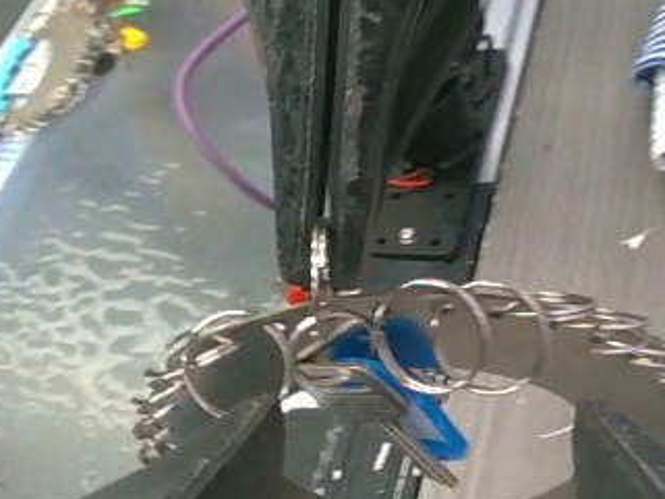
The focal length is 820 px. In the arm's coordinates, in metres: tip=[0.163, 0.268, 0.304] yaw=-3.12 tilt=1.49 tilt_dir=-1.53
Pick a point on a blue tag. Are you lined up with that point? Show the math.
Blue tag: at (429, 423)
Spot straight below the gripper: (439, 441)
Gap right in the picture ≈ -0.002 m
Gap up in the picture ≈ 0.004 m
Picture right, in the arm's axes = (cos(yaw), sin(yaw)) = (cos(-3.12), sin(-3.12)) = (-1.000, -0.022)
Picture up, in the arm's axes = (-sin(yaw), cos(yaw)) = (0.022, -1.000)
Move = gap right · picture right + gap up · picture up = -0.002 · (-1.000, -0.022) + 0.004 · (0.022, -1.000) = (0.002, -0.004) m
New position = tip + move = (0.163, 0.268) + (0.002, -0.004) = (0.165, 0.264) m
Length of the move = √(0.002² + (-0.004)²) = 0.004 m
Lined up (within 0.02 m)? 0.004 < 0.02, so yes
